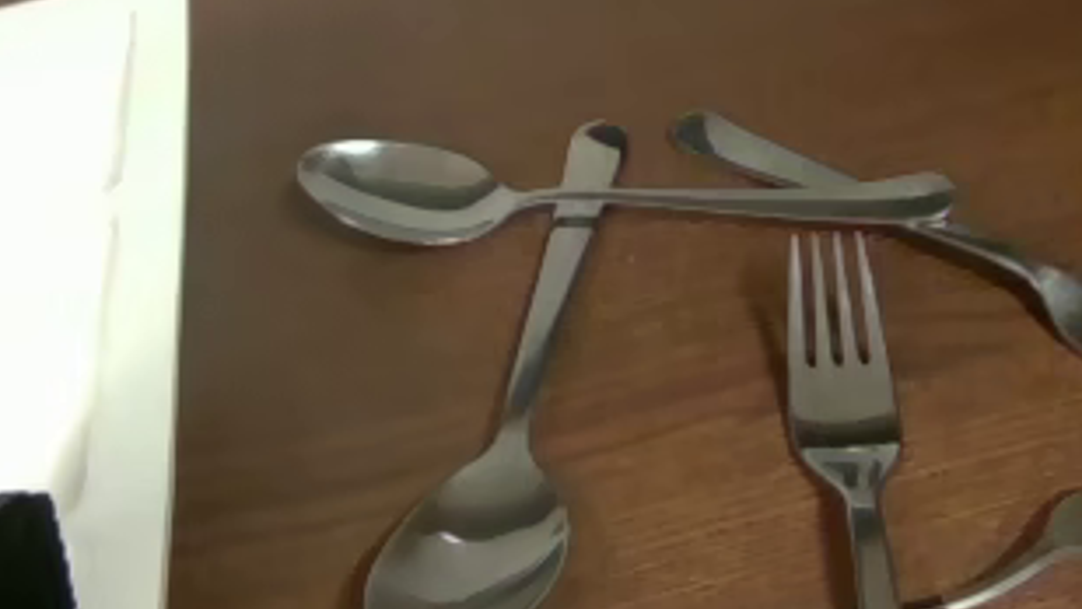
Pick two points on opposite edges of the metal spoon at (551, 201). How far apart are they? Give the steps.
Physical size ≈ 18.9 cm
Edge pixels: (301, 185), (919, 225)
Apparent size = √((919 − 301)² + (225 − 185)²) = 619 px
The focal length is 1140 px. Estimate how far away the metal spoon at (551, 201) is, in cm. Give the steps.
Distance = focal length × physical size ÷ apparent size = 1140 × 18.9 ÷ 619 = 34.8 cm
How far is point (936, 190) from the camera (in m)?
0.333
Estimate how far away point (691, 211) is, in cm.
34.0
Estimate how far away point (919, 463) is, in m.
0.267
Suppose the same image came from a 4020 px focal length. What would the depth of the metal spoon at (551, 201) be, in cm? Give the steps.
Distance = focal length × physical size ÷ apparent size = 4020 × 18.9 ÷ 619 = 122.7 cm
